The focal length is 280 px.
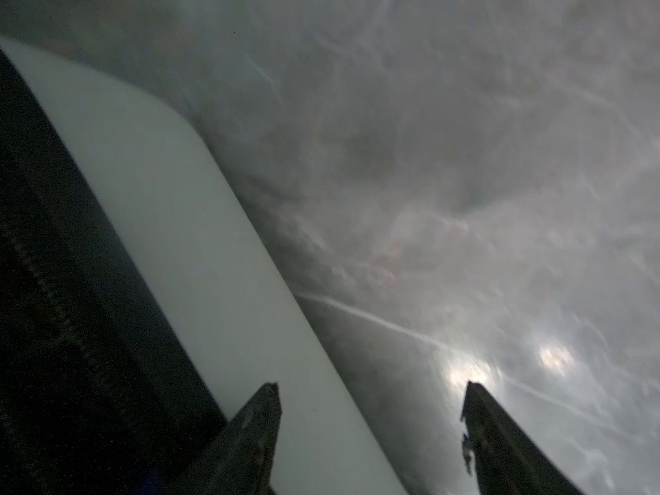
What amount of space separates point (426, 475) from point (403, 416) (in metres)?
0.043

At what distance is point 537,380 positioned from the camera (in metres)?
0.145

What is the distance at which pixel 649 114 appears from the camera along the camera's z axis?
0.345 feet

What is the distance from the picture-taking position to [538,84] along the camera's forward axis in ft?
0.386

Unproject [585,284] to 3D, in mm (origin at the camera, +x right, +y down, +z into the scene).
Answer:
(132, 18, 127)

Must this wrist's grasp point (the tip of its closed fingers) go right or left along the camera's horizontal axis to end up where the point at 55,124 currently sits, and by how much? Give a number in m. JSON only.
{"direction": "left", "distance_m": 0.089}

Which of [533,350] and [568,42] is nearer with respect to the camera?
[568,42]

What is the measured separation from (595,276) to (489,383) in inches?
3.14

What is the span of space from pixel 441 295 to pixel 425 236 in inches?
1.32

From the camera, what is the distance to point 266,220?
179 millimetres

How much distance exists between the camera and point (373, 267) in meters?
0.163

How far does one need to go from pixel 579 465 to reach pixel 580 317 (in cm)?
8.8

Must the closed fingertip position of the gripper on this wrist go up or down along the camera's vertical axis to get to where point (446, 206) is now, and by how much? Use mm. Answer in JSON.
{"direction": "up", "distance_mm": 69}

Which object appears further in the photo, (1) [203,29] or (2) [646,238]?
(1) [203,29]

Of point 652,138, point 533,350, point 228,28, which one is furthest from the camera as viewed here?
point 228,28

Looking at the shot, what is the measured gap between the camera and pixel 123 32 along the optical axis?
185 millimetres

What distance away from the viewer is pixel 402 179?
14.7 cm

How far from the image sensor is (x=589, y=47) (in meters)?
0.108

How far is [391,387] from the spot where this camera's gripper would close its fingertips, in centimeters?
9.2

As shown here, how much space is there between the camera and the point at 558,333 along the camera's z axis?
13.6cm

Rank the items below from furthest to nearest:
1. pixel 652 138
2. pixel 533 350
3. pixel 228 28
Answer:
1. pixel 228 28
2. pixel 533 350
3. pixel 652 138

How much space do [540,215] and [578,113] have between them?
0.048 metres

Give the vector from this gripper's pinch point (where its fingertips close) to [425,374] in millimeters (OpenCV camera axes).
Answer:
(47, 25, 71)

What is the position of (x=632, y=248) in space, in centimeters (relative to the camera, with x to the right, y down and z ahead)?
(14.9, 0.1, 11.7)

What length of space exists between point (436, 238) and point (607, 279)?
0.286 feet

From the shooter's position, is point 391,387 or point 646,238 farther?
point 391,387

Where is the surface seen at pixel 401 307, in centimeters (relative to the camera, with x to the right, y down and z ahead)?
(4.4, 3.4, 16.2)
